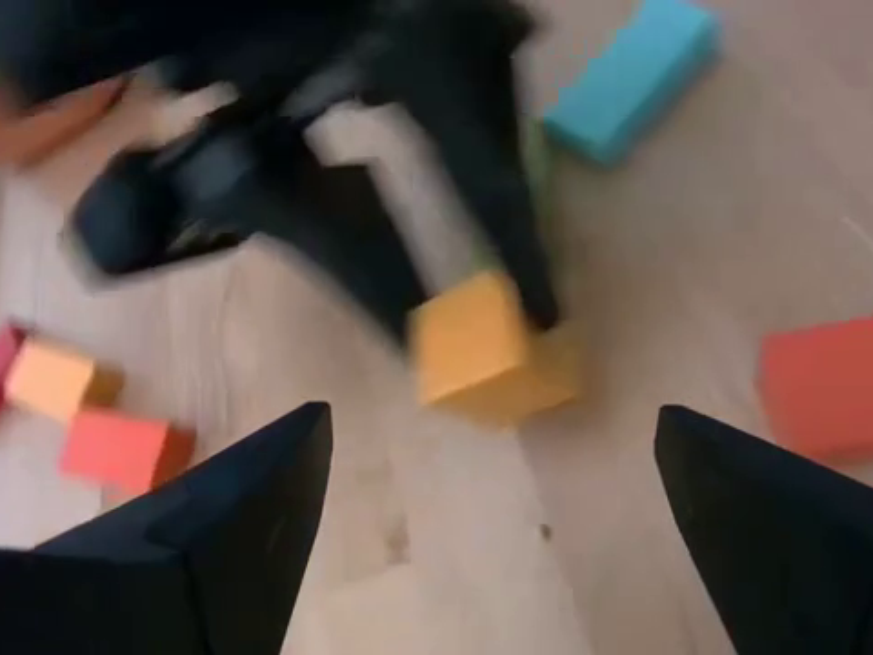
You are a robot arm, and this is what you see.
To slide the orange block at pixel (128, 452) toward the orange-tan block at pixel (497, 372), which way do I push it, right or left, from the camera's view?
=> right
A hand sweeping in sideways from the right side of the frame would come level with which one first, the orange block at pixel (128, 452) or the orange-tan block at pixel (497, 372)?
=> the orange-tan block
